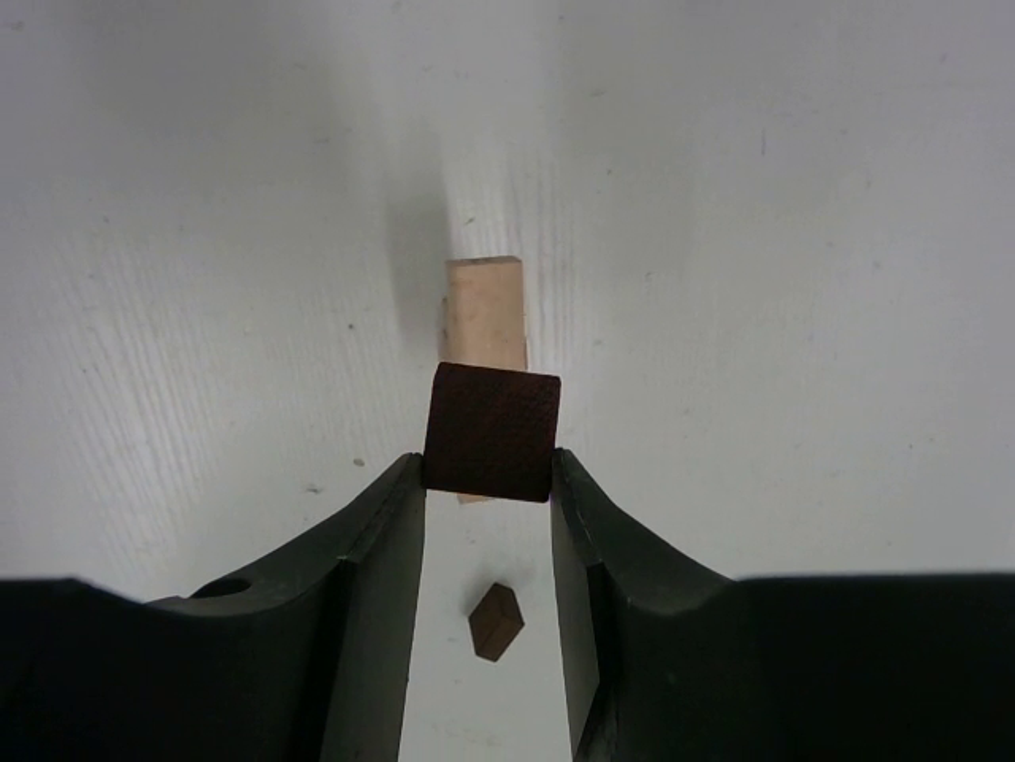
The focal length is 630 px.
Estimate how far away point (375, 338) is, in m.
0.296
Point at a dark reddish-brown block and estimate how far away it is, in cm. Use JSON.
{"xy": [492, 429], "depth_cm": 14.5}
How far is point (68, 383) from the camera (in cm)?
27.6
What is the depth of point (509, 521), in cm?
34.8
